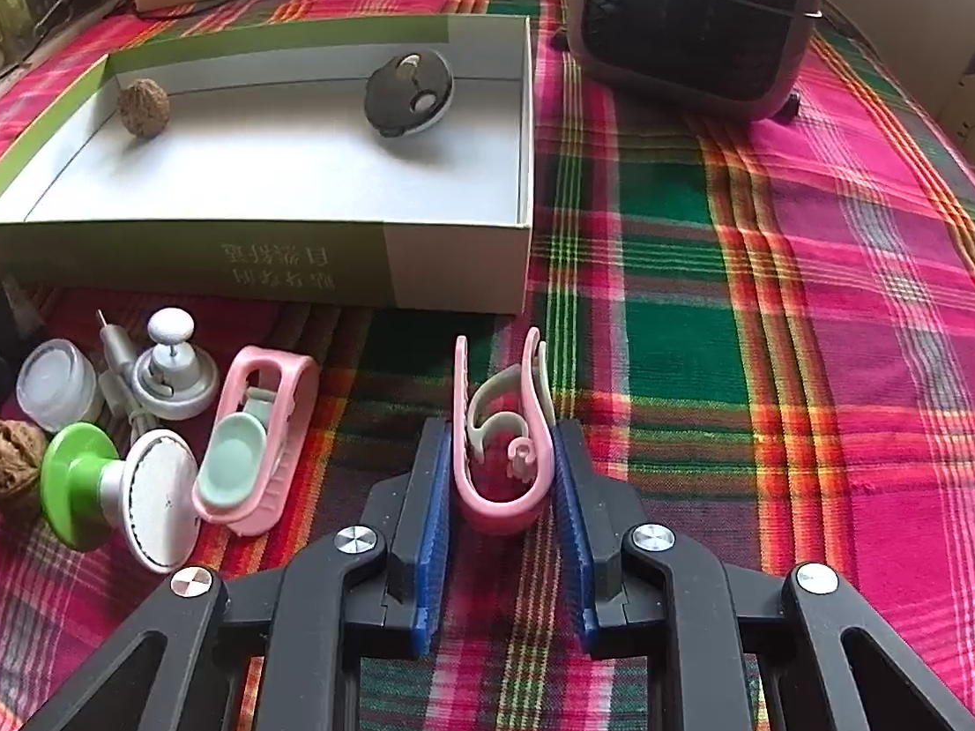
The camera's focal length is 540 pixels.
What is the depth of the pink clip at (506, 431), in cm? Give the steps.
Actual span: about 2.1 cm
Opposite edges: (452, 431), (549, 431)
Apparent span = 549 - 452 = 97 px
Depth = focal length * actual span / apparent span = 540 * 2.1 / 97 = 11.7 cm
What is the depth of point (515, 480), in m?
0.117
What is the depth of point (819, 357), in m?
0.153
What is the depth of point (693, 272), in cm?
17.5
